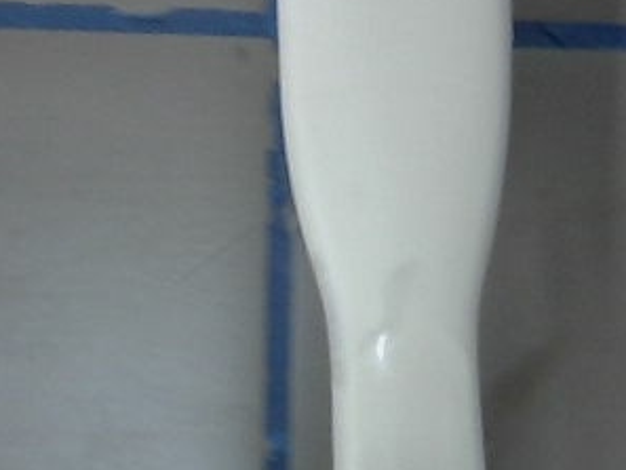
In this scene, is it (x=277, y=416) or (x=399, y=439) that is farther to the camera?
(x=277, y=416)

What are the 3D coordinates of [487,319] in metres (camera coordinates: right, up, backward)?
(0.066, -0.032, -0.367)

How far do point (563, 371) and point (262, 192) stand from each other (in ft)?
0.43

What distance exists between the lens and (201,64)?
0.38 metres

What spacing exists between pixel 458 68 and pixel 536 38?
22.7 cm

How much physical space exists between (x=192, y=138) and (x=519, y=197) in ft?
0.41

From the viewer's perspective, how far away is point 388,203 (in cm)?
15.6

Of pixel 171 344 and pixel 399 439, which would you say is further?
pixel 171 344

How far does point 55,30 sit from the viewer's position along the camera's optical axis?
1.246 feet

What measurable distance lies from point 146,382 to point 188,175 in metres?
0.08

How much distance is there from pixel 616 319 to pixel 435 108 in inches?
9.23

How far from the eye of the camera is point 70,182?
37.7 cm

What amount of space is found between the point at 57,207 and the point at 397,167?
247mm

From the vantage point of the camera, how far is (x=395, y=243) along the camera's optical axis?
155 mm

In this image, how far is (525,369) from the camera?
0.37 meters

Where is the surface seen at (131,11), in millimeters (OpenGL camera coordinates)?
(-69, 85, -379)

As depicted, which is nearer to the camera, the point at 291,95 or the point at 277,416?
the point at 291,95

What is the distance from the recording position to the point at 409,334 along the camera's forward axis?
0.15m

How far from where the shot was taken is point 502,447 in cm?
36.5

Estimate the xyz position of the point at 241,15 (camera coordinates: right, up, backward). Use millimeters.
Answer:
(-27, 83, -376)

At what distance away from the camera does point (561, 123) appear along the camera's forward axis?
1.210 ft
